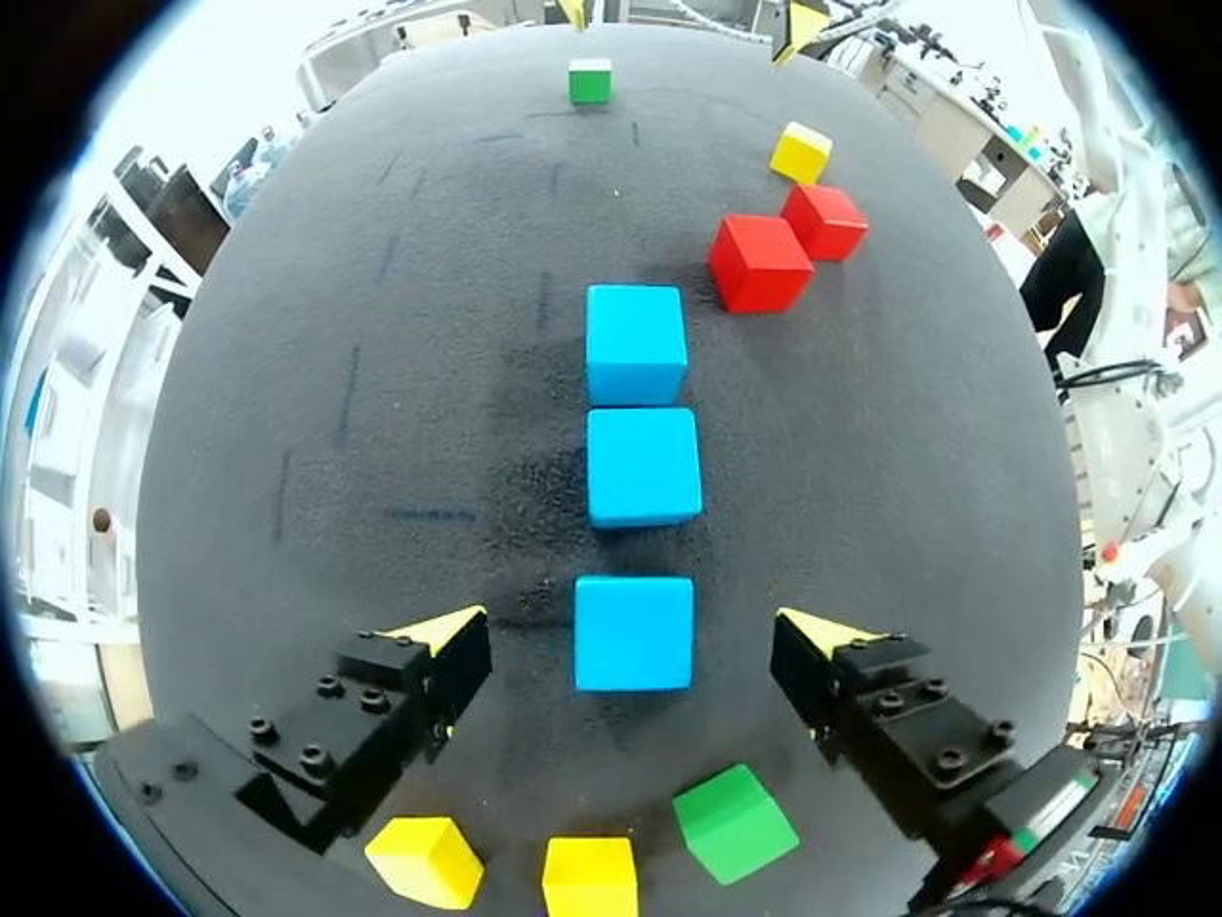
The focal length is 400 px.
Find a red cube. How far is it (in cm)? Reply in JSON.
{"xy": [760, 266], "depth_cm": 13.1}
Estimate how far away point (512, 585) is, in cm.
12.7
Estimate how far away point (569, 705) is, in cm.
11.9
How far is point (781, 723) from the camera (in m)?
0.120
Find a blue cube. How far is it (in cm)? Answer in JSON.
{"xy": [634, 323], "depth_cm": 12.0}
